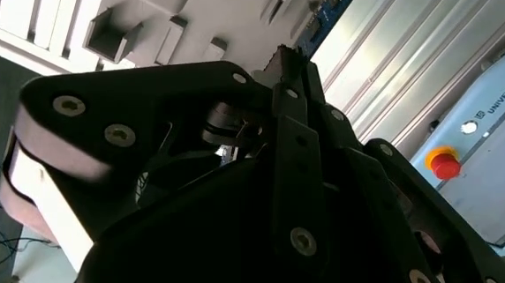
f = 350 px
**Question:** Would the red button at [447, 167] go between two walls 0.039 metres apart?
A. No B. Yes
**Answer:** B

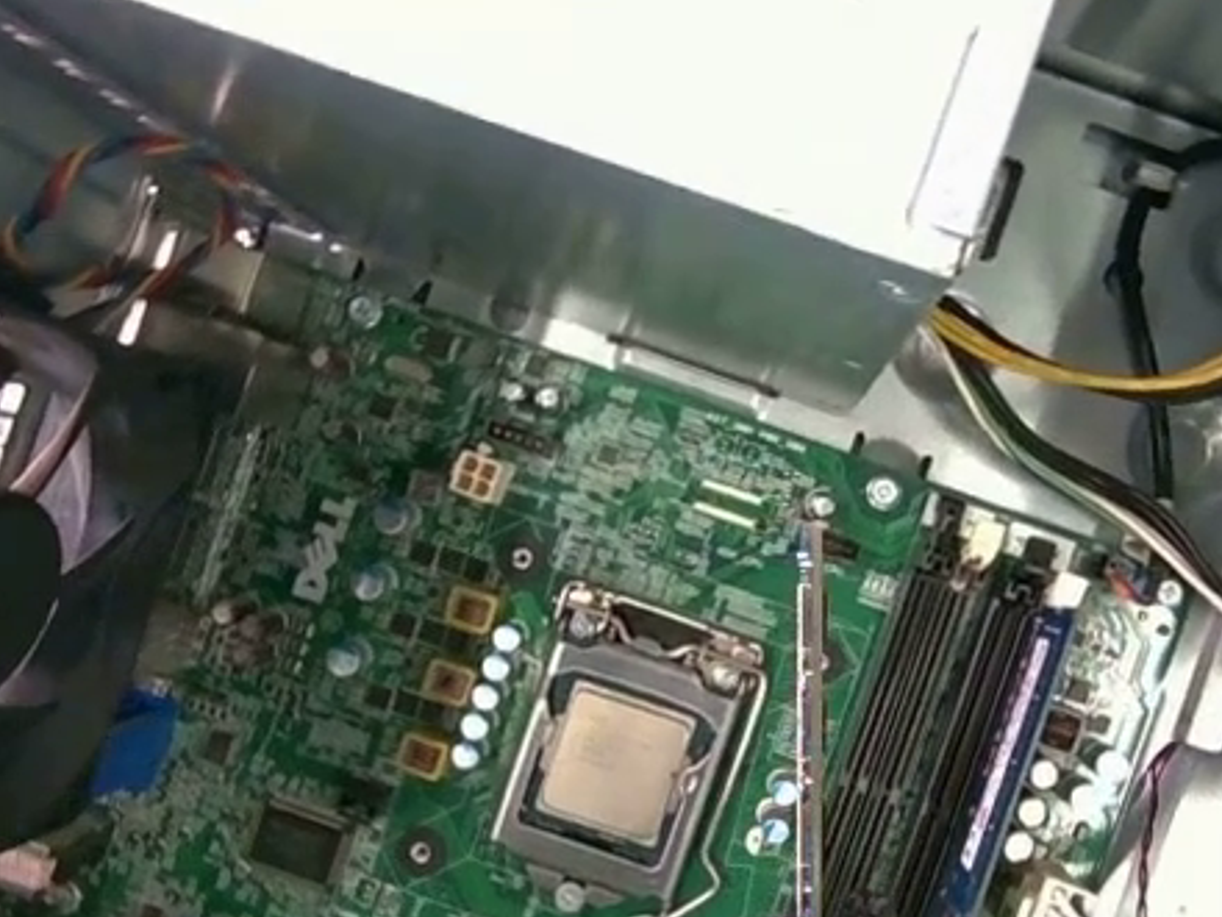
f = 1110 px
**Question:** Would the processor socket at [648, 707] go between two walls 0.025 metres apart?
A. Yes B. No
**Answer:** B

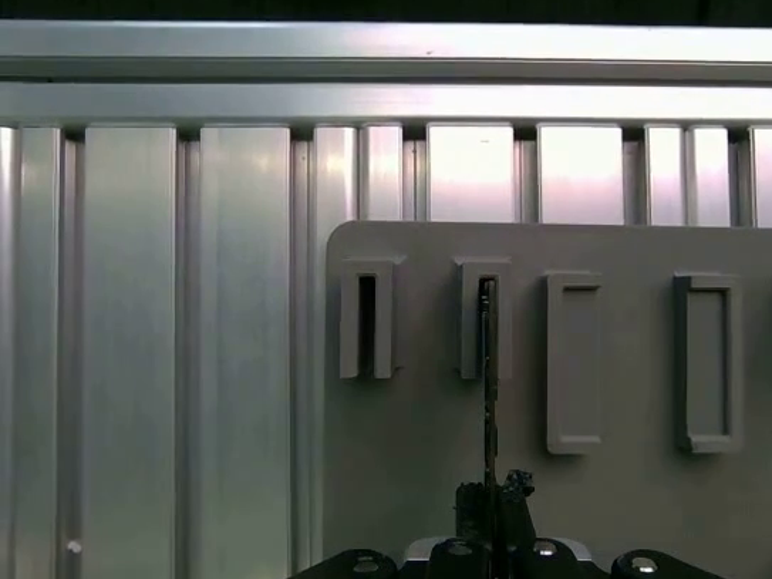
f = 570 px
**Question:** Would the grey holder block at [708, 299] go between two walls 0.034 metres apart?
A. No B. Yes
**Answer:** B

